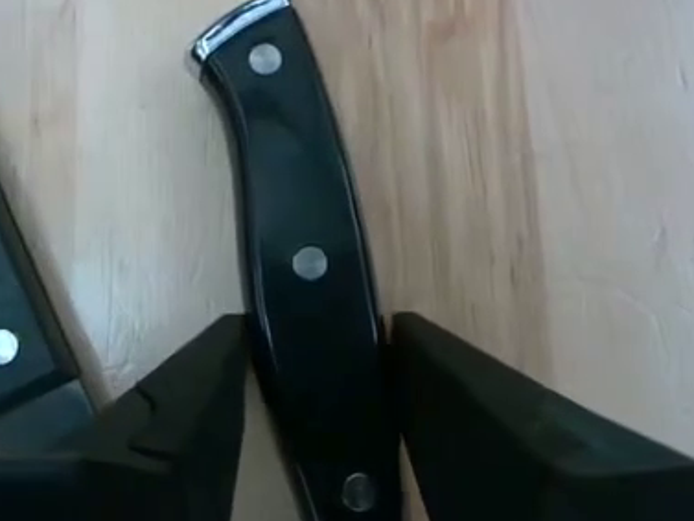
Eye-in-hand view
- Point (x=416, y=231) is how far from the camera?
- ~109 millimeters
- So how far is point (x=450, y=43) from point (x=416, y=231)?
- ~37 millimeters
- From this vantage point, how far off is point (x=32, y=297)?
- ~88 millimeters
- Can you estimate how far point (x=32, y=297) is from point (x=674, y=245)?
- ~112 millimeters
